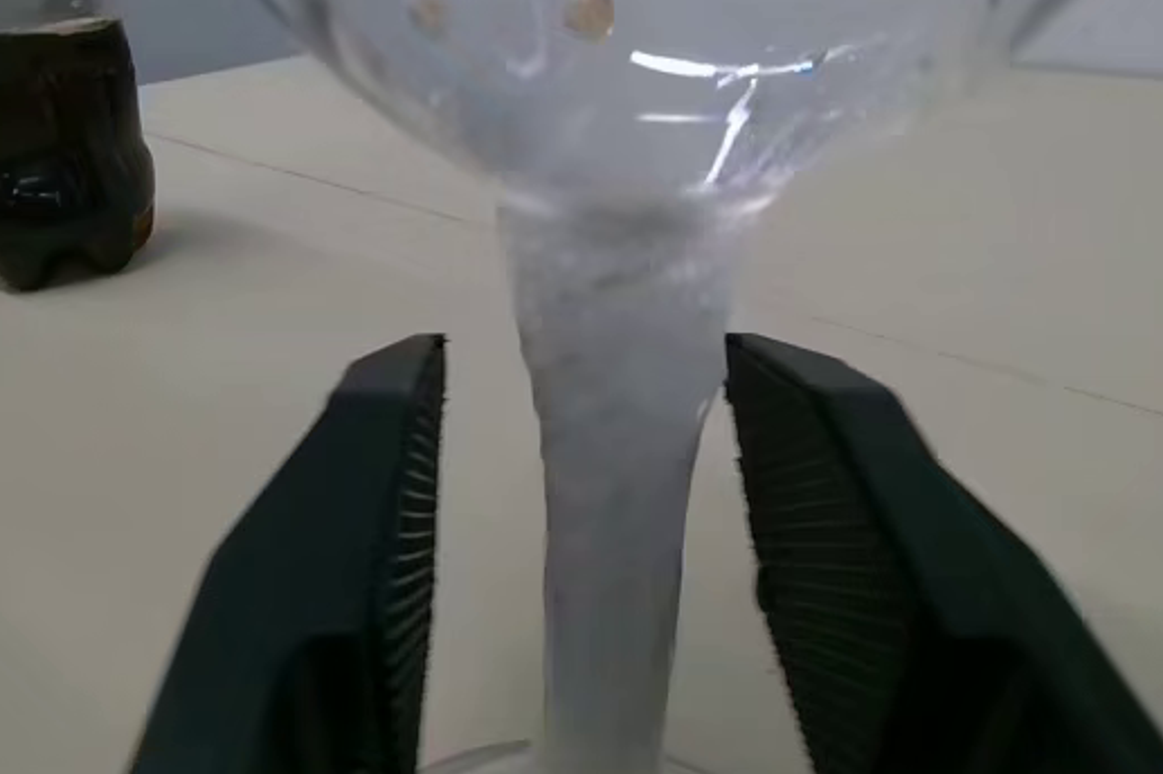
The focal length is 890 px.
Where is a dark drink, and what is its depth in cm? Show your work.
Pixel: (23, 115)
Endpoints: (9, 35), (56, 267)
Size in pixels = √((56 - 9)² + (267 - 35)²) = 237 px
True size ≈ 7.4 cm
Depth = focal length · true size / size in pixels = 890 · 7.4 / 237 = 27.8 cm
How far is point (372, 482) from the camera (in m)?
0.067
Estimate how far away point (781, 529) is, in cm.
8.1
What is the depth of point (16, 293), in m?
0.287
